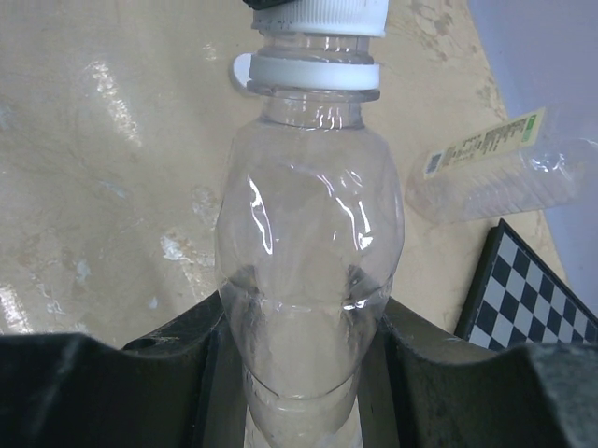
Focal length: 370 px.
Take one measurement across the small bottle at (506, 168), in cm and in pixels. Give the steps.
Actual span ≈ 9.1 cm
Endpoints: (493, 127), (521, 211)
Span in pixels = sqrt((521 - 493)^2 + (211 - 127)^2) = 89 px
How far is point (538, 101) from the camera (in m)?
0.577
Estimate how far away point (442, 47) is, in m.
0.533
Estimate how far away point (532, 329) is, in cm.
52.3
